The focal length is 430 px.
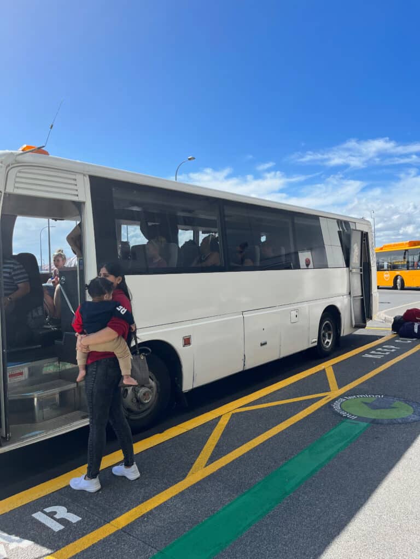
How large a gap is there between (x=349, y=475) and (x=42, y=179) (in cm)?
376

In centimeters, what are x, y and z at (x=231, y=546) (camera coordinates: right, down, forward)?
(14, 174, 281)

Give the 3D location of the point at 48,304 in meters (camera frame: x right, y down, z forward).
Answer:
(-2.09, 0.33, 5.61)

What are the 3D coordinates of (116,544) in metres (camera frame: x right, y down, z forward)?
(-0.62, 1.76, 2.87)

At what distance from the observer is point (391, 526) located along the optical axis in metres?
2.98

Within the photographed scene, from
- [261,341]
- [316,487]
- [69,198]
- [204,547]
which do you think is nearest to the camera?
[204,547]

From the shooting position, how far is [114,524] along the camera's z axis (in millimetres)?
3098

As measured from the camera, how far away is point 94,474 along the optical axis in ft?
11.7

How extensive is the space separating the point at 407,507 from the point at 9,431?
321 cm

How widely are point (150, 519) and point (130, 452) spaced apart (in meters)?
0.70

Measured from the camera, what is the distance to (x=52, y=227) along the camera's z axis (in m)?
5.19

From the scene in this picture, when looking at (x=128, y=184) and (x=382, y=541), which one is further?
(x=128, y=184)

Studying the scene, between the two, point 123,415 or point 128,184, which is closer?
point 123,415

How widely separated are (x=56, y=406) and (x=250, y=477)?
6.54ft

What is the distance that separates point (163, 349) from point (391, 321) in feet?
32.4

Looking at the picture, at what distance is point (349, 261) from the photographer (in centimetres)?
943

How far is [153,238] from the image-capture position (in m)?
4.95

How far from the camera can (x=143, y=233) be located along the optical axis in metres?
4.84

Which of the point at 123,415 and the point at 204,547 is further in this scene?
the point at 123,415

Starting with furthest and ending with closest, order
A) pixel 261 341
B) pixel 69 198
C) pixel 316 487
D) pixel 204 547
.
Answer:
1. pixel 261 341
2. pixel 69 198
3. pixel 316 487
4. pixel 204 547

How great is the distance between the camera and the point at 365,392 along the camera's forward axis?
5.98 m

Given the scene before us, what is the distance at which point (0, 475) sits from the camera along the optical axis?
12.9 feet

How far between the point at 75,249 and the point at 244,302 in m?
2.57
